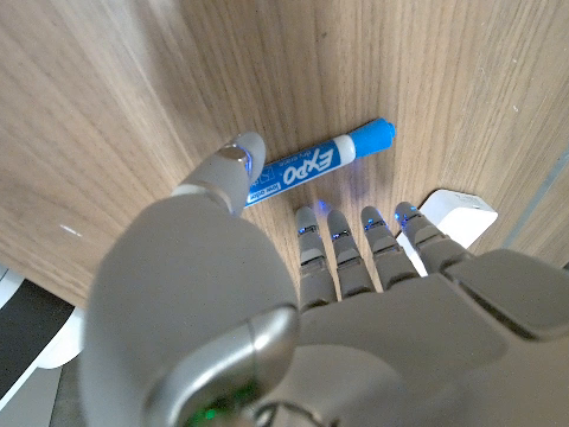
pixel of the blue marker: x=317, y=160
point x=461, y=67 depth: 16 cm
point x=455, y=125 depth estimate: 19 cm
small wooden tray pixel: can't see any small wooden tray
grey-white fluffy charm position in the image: no grey-white fluffy charm visible
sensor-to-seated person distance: not in view
